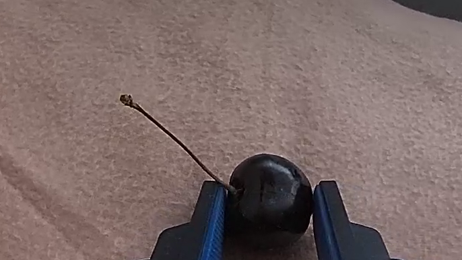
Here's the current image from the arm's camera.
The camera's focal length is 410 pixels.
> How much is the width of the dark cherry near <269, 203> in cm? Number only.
2.4
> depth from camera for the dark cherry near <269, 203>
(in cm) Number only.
11.1
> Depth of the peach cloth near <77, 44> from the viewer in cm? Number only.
14.4
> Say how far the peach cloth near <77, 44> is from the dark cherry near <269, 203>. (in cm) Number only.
9.3
